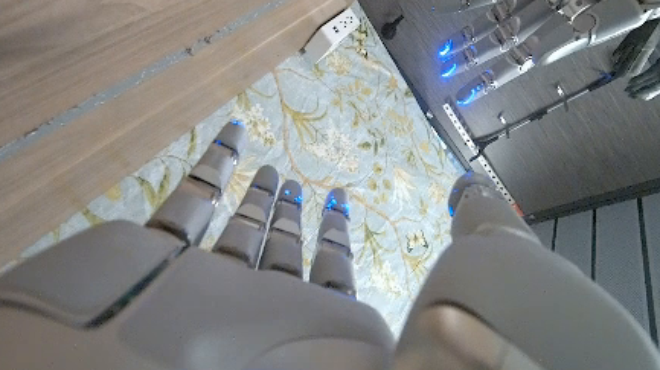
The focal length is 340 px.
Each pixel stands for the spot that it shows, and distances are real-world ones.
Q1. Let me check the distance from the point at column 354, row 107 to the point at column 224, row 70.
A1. 44.7 centimeters

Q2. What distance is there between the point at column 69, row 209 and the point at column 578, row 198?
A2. 249.4 centimeters

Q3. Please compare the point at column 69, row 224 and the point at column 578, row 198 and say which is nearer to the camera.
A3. the point at column 69, row 224

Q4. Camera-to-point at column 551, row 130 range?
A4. 197.0 centimeters

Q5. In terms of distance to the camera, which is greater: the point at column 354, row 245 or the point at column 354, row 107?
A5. the point at column 354, row 107

